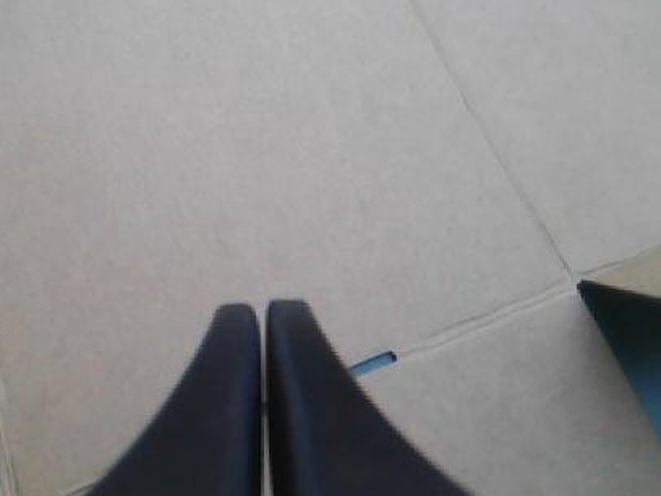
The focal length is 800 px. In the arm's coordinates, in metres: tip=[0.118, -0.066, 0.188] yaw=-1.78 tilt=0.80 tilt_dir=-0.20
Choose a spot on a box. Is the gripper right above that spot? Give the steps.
Box: pixel (198, 46)
Where the gripper would land: (265, 442)
Error right in the image ≈ -0.022 m
Error up in the image ≈ 0.138 m
Image right, in the arm's axes = (cos(yaw), sin(yaw)) = (cos(-1.78), sin(-1.78)) = (-0.208, -0.978)
Image up, in the arm's axes = (-sin(yaw), cos(yaw)) = (0.978, -0.208)
Move = error right · image right + error up · image up = -0.022 · (-0.208, -0.978) + 0.138 · (0.978, -0.208) = (0.140, -0.007) m
Target = tip + move = (0.118, -0.066) + (0.140, -0.007) = (0.258, -0.073) m
Length of the move = √(0.140² + (-0.007)²) = 0.140 m
Lined up (within 0.02 m)? 0.140 ≥ 0.02, so no
